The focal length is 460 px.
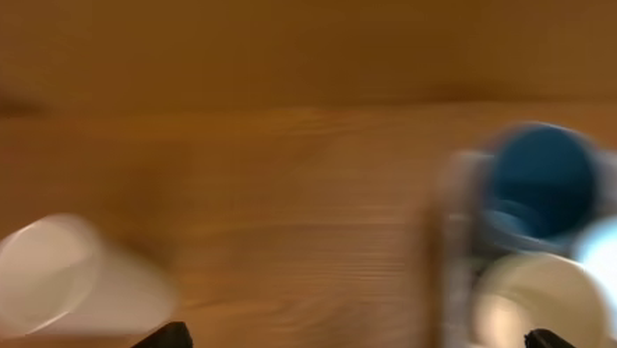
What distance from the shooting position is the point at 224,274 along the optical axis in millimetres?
536

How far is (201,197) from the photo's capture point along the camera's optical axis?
582mm

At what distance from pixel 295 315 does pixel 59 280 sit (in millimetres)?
229

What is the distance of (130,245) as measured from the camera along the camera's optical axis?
1.887 ft

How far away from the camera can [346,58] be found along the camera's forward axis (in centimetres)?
50.6

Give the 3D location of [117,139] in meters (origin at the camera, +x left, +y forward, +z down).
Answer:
(0.253, 0.644, -0.047)

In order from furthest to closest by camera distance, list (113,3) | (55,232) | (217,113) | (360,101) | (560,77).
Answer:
(217,113) → (360,101) → (560,77) → (113,3) → (55,232)

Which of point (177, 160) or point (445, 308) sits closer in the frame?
point (445, 308)

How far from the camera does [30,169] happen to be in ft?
2.13

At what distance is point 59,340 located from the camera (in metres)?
0.54

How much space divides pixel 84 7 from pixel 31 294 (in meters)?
0.27

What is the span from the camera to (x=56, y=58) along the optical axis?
552mm

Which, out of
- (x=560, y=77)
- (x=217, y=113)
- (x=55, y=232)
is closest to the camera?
(x=55, y=232)

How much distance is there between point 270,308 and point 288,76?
26.9cm

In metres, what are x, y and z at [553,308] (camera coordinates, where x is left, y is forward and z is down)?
(-0.166, 0.287, 0.091)

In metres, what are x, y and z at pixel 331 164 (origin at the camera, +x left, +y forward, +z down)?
(-0.030, 0.567, -0.012)

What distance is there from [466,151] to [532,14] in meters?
0.18

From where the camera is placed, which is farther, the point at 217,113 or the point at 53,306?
the point at 217,113

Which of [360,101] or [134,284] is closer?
[134,284]

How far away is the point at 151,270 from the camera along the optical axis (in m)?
0.54

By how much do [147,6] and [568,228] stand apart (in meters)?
0.42

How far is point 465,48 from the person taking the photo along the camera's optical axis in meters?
0.47
